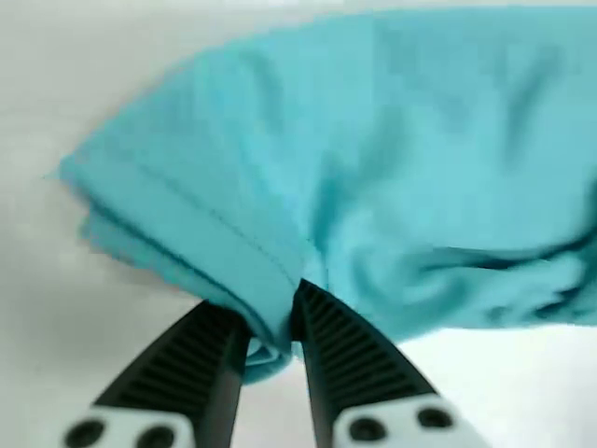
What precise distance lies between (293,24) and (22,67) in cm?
8.6

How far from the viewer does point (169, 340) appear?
98mm

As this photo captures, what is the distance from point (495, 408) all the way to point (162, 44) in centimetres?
24.4

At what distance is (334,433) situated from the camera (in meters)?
0.07

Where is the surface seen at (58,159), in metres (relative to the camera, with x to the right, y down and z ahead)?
(-0.080, -0.021, 0.148)

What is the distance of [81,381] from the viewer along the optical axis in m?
0.20

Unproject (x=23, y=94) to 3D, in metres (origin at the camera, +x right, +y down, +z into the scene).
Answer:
(-0.086, -0.040, 0.137)

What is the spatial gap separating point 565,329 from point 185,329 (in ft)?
0.64

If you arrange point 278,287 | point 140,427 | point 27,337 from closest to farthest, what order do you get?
point 140,427, point 278,287, point 27,337

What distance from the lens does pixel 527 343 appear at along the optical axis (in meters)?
0.21

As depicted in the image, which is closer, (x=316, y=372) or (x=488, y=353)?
(x=316, y=372)

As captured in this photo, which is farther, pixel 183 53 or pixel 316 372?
pixel 183 53

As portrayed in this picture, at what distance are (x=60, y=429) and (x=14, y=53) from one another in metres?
0.12

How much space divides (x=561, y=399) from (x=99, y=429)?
0.836ft

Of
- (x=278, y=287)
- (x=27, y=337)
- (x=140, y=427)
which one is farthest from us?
(x=27, y=337)

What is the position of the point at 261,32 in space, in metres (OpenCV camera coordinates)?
(-0.009, -0.058, 0.133)

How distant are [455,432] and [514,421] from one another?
21.5 centimetres

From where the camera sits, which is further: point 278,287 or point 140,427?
point 278,287

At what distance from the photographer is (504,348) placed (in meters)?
0.21

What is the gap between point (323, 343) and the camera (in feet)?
0.32

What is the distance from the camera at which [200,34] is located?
133mm

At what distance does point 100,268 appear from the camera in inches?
6.71

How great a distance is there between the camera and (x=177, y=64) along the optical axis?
0.14 m
